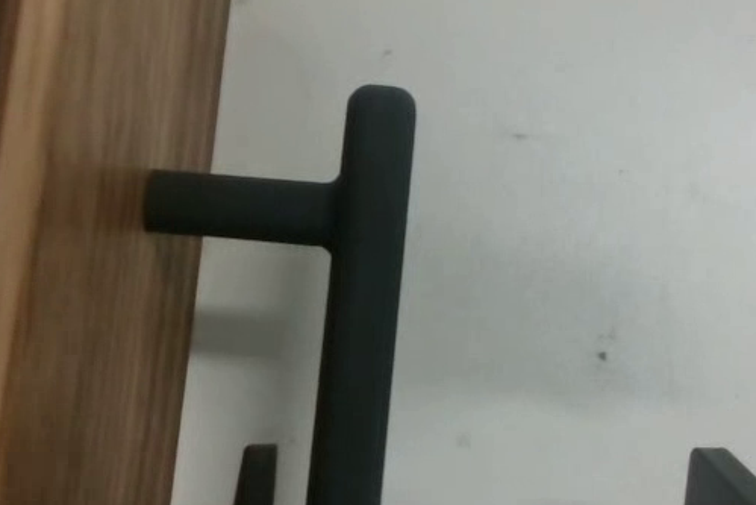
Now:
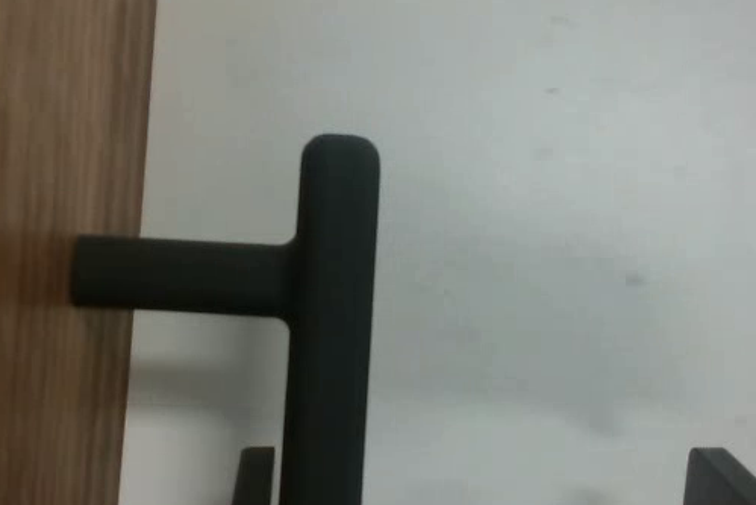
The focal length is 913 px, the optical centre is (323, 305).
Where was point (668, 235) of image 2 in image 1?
out of view
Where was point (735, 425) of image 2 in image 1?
out of view
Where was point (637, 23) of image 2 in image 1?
out of view
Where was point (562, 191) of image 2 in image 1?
out of view
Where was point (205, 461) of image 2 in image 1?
[733, 437]
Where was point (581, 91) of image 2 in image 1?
out of view
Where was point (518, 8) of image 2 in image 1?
out of view
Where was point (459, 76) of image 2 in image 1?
out of view
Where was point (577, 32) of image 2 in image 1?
out of view
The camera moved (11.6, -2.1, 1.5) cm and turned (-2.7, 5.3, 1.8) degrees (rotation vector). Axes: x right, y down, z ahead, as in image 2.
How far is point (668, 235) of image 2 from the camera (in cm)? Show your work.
In image 1: out of view, so can't triangulate
Estimated depth ≈ 24.2 cm
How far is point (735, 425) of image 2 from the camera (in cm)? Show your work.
In image 1: out of view, so can't triangulate
Estimated depth ≈ 23.7 cm
